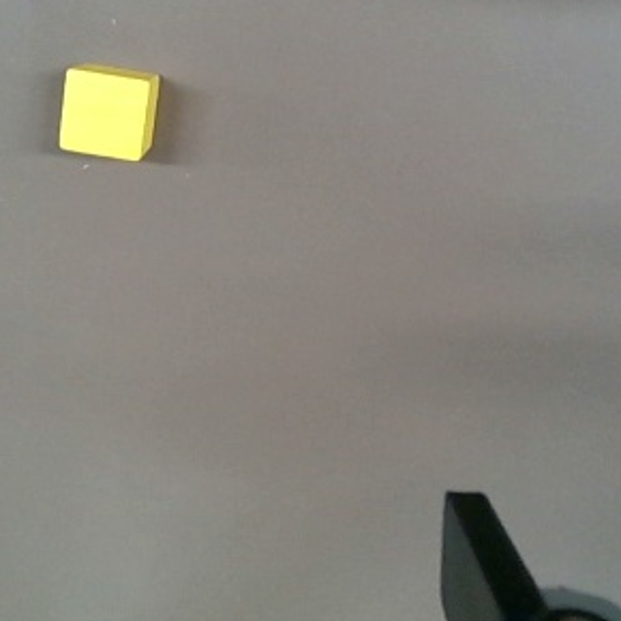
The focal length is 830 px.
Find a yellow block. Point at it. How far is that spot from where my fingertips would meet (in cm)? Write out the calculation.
Where the fingertips would meet: pixel (207, 512), depth ≈ 16.4 cm
Yellow block: pixel (108, 101), depth ≈ 49.0 cm
Forward = object depth − fingertip depth = 49.0 − 16.4 = 32.6 cm
Right of the fingertips ≈ -8.0 cm
Down from the fingertips ≈ -12.4 cm
Total distance = √(forward² + right² + down²) = √(32.6² + (-8.0)² + (-12.4)²) = 35.8 cm
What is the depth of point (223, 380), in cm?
58.3
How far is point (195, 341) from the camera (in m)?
0.58
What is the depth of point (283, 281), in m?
0.56
